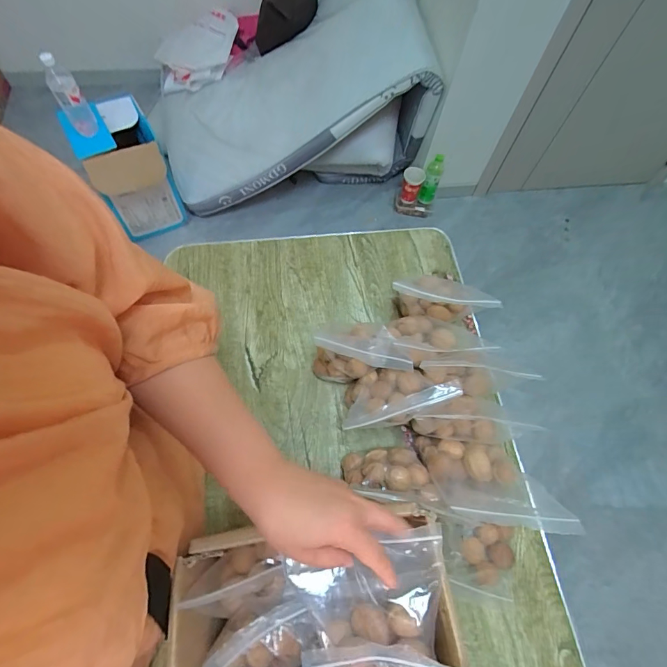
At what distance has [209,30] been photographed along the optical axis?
1333mm

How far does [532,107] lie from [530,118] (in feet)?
0.13

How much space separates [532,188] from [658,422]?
0.95 m

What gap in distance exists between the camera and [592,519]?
1.16 m

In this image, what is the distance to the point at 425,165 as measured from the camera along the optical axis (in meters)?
1.49

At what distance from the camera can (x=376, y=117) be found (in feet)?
4.25

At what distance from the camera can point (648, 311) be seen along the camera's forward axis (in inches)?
54.20

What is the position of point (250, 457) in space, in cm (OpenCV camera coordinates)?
(-6.8, 10.1, 32.1)

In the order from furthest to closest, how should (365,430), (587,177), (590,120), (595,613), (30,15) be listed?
(587,177) > (590,120) > (30,15) > (595,613) > (365,430)

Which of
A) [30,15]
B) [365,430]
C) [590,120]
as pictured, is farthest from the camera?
[590,120]

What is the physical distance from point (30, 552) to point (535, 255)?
1.61 metres

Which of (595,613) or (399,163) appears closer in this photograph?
(595,613)

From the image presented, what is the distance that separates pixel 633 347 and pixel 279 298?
1318 millimetres

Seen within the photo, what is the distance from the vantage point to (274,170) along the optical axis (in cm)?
132.7

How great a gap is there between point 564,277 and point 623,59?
0.68 m

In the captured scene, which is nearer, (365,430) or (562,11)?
(365,430)

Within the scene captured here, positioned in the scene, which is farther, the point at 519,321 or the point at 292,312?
the point at 519,321

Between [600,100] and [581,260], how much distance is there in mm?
537

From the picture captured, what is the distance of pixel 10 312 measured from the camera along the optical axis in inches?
7.25

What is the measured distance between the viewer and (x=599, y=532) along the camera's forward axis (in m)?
1.14

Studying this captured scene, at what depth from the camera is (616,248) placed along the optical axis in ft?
4.93

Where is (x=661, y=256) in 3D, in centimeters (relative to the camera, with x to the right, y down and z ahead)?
(121.7, -28.6, 146.3)

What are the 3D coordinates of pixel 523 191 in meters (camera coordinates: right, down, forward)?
(0.751, -0.561, 1.560)
